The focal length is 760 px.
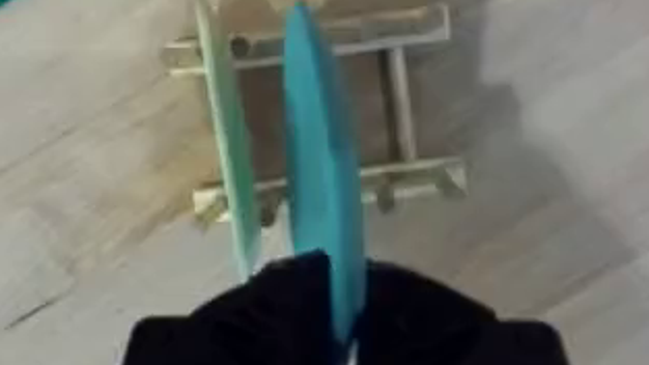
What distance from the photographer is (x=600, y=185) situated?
1.187ft

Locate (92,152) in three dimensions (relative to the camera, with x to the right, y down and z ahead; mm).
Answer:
(-110, -14, 364)

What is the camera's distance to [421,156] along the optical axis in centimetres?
36.0

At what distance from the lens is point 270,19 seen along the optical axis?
351mm

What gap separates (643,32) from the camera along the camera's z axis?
0.350 meters

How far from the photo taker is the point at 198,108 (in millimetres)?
360

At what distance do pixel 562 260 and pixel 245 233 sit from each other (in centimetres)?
18.5

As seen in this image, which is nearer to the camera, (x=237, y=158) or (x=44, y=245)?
(x=237, y=158)

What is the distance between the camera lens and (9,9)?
35.4 cm

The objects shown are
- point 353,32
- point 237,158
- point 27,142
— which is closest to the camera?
point 237,158

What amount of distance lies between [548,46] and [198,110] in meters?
0.165

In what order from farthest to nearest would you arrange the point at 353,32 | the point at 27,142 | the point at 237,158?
the point at 27,142, the point at 353,32, the point at 237,158

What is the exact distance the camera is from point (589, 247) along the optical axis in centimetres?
36.7

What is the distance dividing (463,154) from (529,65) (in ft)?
0.167

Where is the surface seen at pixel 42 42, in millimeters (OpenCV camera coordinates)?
(-130, -64, 356)

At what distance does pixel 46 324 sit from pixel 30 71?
0.407 ft

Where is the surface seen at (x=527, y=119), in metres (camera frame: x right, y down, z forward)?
(0.096, -0.030, 0.357)

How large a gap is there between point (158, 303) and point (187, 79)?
11.1 cm

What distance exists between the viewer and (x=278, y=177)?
35.7cm

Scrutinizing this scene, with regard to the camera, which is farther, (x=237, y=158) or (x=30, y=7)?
(x=30, y=7)

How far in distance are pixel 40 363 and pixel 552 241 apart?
0.861 ft

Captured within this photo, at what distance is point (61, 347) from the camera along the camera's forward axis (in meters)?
0.380

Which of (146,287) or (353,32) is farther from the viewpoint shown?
(146,287)
